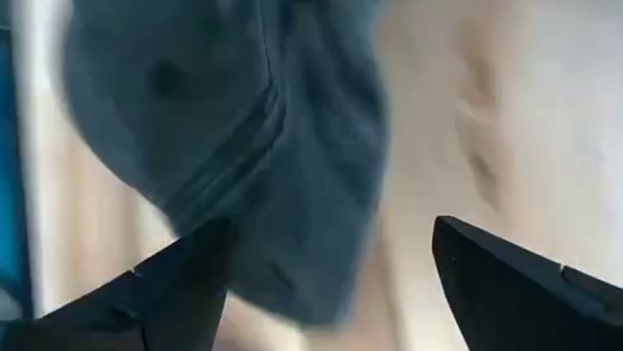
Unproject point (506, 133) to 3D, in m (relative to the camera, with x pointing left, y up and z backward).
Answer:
(-0.067, 0.015, -0.143)

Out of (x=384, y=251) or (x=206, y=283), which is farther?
(x=384, y=251)

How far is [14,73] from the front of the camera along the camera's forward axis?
266mm

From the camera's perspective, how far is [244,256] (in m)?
0.12

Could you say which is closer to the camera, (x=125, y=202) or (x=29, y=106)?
(x=125, y=202)

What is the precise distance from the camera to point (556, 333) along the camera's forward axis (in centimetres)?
6.5

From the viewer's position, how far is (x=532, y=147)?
0.14 m

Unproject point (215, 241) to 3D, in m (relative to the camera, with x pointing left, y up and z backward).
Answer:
(0.021, -0.015, -0.090)

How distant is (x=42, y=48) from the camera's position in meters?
0.26

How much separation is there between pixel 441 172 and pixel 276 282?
0.07 meters

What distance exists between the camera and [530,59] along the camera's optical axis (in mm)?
140

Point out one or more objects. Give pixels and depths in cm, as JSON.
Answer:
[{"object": "grey hat", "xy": [230, 111], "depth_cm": 12.4}]

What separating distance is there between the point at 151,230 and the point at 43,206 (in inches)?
3.71

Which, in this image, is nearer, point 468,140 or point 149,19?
point 149,19

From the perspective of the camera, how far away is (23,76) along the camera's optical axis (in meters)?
0.26

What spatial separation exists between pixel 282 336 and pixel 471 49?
0.455 ft

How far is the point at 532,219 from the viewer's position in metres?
0.14

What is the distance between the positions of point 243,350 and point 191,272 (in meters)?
0.13
